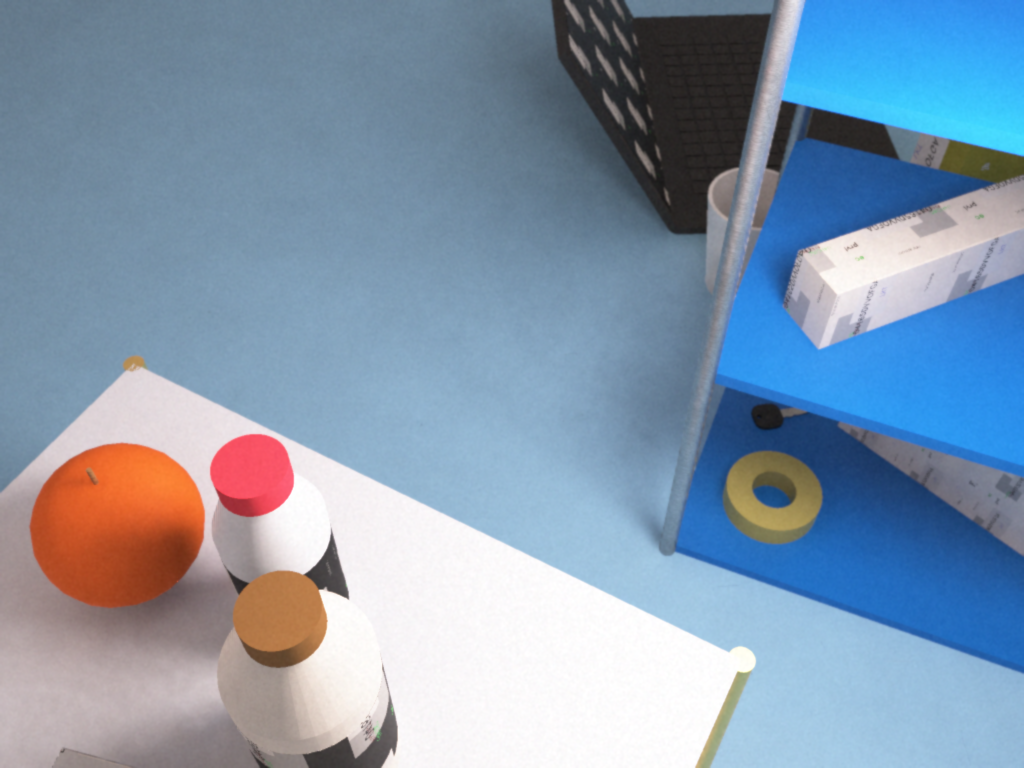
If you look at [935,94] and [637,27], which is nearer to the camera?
[935,94]

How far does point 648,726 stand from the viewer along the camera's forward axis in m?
0.46

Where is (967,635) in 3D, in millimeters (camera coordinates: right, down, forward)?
(309, 170, 696)

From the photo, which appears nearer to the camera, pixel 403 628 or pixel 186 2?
pixel 403 628

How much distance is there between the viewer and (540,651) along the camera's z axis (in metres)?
0.48

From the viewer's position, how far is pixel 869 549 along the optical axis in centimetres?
73.8

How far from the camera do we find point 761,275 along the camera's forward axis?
0.64 m

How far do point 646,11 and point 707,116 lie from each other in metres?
0.22

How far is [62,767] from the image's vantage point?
411 mm

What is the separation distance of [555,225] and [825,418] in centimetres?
31.3

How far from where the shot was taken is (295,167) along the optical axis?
1023 mm

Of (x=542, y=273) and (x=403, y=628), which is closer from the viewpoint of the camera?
(x=403, y=628)

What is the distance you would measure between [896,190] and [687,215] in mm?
287

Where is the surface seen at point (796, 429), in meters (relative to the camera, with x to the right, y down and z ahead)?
(0.223, 0.036, 0.806)

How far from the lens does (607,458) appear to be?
80.0 cm

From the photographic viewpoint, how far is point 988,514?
0.74 meters

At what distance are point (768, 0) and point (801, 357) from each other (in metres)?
0.77
